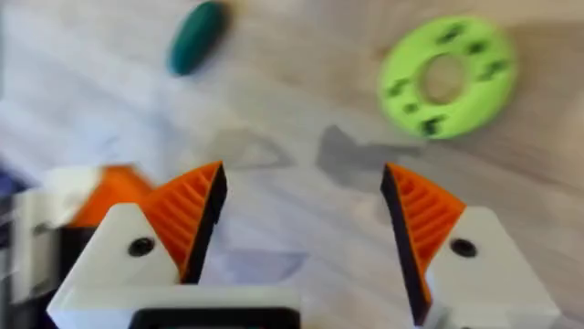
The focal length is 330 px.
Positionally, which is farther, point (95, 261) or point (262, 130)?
point (262, 130)

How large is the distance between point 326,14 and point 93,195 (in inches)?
9.34

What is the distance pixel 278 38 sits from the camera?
0.325 m

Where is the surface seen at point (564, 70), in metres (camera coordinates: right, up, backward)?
(0.189, 0.063, -0.235)

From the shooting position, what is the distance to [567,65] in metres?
0.234

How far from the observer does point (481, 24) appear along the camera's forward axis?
0.769 feet

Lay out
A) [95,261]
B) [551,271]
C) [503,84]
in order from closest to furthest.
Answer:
[95,261], [503,84], [551,271]

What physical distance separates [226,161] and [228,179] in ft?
0.069

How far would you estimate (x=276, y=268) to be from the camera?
1.223ft

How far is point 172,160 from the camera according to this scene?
0.415 metres

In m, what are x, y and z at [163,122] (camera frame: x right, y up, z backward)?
(-0.162, 0.047, -0.410)

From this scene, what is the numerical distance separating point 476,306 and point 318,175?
0.823 feet

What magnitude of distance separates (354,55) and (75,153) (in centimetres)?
43.8

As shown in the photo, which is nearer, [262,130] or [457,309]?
[457,309]

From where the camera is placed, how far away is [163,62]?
395 millimetres

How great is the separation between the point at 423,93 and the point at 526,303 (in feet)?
0.692

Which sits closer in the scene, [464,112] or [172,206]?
[172,206]

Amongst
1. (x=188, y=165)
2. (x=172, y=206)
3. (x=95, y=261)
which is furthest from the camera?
(x=188, y=165)

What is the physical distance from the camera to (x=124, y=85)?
0.430 meters

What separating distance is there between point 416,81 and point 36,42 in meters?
0.549

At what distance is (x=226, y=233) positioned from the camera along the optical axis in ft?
1.298

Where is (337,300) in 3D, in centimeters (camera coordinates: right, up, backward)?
(4.3, -14.6, -34.8)

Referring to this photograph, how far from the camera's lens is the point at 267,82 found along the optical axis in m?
0.339
